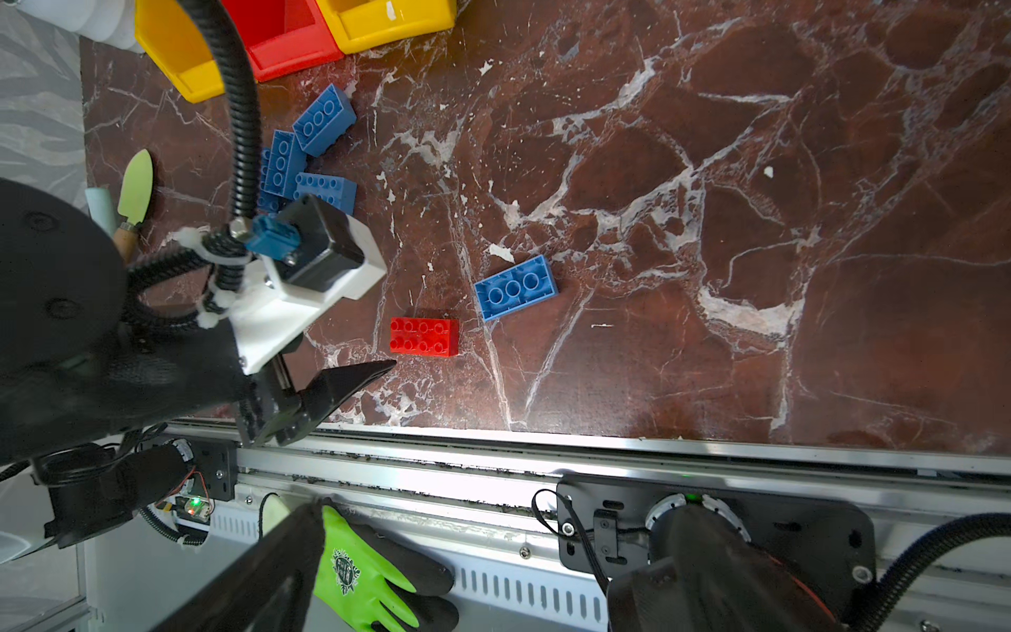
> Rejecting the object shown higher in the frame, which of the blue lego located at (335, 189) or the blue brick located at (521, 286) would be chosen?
the blue brick
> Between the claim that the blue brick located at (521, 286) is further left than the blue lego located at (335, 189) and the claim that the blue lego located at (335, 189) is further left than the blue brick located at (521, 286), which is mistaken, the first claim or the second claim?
the first claim
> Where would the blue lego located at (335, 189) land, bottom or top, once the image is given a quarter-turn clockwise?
top
